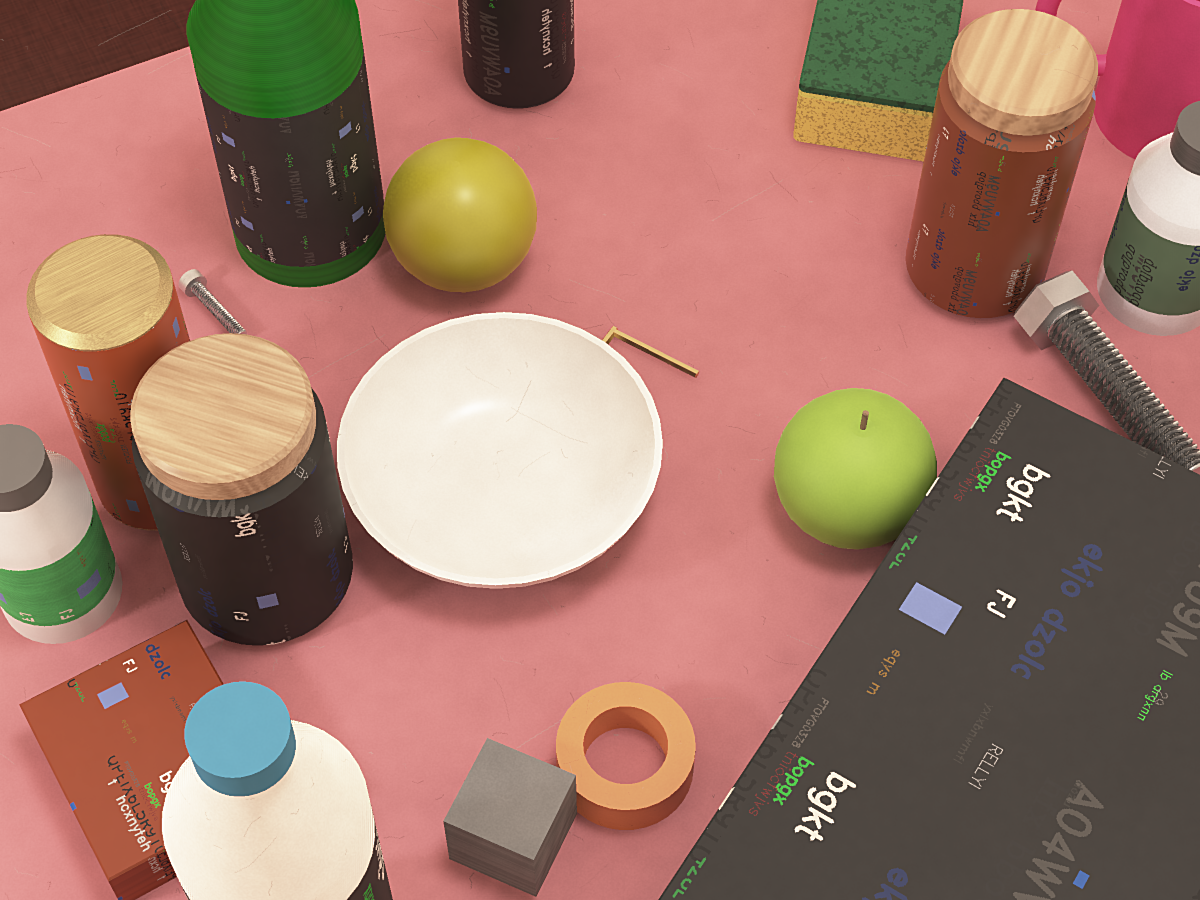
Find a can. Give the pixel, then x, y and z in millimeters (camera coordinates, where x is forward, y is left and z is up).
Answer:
(106, 350), at (743, 177, 36)

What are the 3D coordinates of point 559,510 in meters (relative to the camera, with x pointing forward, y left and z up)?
(0.852, 0.017, -0.025)

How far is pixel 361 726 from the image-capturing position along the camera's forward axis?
0.804 m

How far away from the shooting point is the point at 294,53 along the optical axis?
0.808 m

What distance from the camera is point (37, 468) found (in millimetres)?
751

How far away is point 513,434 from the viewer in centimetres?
87.3

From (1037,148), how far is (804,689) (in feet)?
0.769

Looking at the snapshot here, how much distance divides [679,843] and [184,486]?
227 mm

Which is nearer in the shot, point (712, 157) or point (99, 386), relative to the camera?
point (99, 386)

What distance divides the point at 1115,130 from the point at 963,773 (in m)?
0.361

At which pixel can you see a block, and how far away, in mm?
(511, 816), 745 mm

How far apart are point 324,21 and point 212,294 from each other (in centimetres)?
15.3

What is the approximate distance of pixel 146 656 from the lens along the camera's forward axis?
2.593 feet

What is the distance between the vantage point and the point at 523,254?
89.3 centimetres

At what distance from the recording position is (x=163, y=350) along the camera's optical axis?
762mm

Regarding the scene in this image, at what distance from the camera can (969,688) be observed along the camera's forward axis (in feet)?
2.474

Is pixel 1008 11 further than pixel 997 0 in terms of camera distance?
No

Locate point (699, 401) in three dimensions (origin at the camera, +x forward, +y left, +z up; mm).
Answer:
(887, -43, 21)

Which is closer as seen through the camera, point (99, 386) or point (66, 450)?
point (99, 386)
